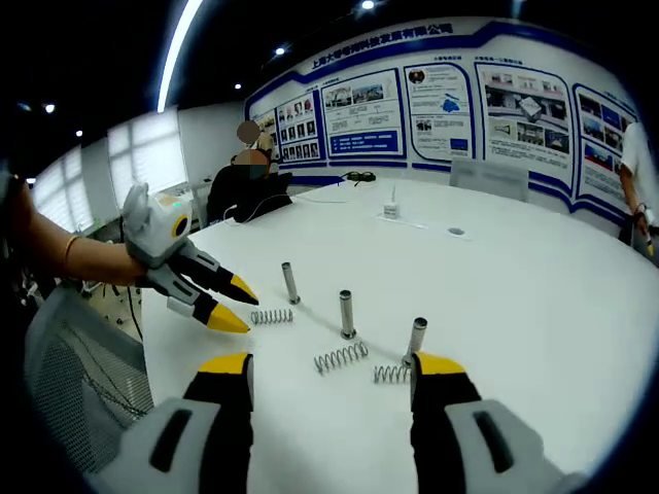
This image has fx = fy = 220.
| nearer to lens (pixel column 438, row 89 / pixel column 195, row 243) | pixel column 195, row 243 |
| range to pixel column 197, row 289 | 18.6cm |
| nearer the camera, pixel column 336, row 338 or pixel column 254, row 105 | pixel column 336, row 338 |
